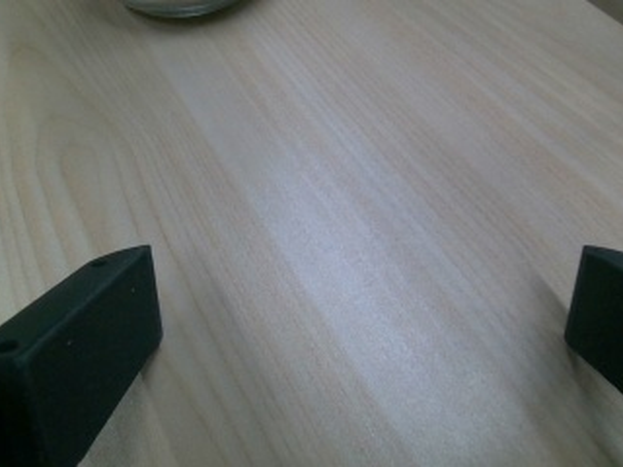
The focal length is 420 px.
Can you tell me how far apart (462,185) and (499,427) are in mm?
85

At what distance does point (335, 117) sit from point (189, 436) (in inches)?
5.15

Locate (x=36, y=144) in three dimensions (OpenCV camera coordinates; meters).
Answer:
(-0.114, -0.037, 0.177)

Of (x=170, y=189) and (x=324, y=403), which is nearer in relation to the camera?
(x=324, y=403)

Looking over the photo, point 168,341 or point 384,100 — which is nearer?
point 168,341

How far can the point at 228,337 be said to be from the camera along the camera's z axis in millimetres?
133

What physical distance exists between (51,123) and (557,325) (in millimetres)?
211

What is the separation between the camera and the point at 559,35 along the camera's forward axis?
20.6 centimetres

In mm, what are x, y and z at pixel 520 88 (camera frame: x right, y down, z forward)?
(95, -66, 188)

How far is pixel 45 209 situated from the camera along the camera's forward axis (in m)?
0.161

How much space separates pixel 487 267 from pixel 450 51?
116 millimetres

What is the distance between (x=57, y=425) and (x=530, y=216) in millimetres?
152

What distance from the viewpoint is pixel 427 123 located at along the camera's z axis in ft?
0.585

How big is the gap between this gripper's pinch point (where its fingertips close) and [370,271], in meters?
0.033

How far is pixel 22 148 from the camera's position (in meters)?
0.176

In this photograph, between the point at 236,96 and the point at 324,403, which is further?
the point at 236,96

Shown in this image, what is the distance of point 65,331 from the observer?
0.067 metres

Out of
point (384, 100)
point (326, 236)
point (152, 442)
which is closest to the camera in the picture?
point (152, 442)

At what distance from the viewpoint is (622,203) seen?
155mm

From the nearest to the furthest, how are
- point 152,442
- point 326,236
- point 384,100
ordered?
point 152,442, point 326,236, point 384,100

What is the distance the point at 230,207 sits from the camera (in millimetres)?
159

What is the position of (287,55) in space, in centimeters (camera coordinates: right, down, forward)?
(-1.2, -8.5, 20.3)

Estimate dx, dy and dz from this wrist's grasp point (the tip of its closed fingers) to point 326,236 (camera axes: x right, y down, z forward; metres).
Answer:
(-0.007, -0.005, 0.039)

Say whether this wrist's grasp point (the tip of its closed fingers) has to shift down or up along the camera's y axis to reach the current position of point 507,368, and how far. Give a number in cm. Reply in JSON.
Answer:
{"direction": "down", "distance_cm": 3.4}

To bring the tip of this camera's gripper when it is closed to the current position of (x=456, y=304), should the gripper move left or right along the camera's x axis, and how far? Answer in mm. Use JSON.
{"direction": "right", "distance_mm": 35}

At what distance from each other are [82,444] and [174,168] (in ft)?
0.378

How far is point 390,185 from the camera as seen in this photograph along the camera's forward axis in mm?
162
